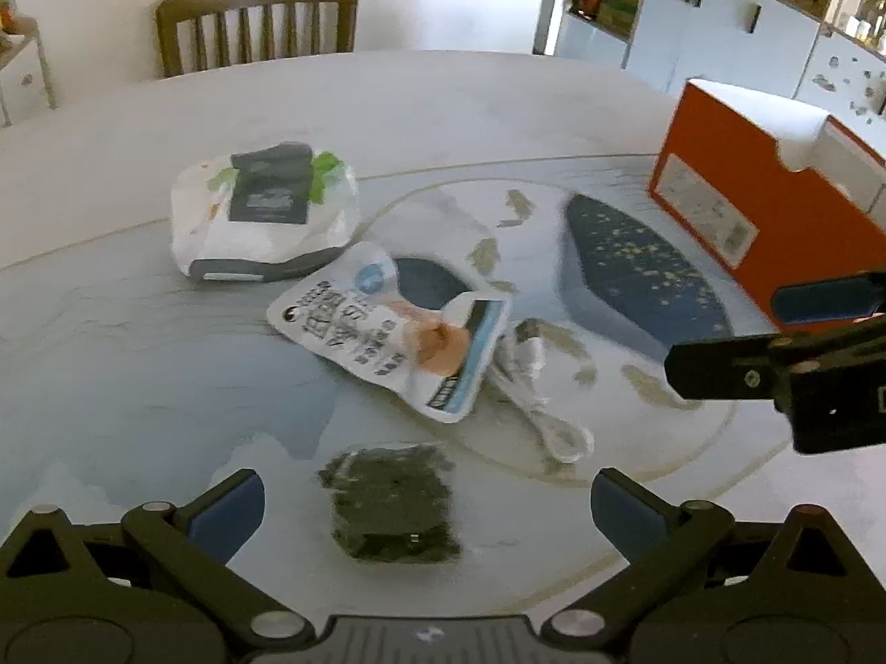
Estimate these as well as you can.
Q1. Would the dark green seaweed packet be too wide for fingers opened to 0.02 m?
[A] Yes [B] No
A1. A

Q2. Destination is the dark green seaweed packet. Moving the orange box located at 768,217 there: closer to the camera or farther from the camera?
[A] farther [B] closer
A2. B

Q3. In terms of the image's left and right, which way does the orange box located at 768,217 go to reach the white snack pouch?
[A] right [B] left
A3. B

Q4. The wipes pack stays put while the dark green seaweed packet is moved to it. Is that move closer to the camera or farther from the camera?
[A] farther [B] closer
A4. A

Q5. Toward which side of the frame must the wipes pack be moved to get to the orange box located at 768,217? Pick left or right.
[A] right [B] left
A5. A

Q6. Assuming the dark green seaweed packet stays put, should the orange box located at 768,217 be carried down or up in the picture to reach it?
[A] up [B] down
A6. B

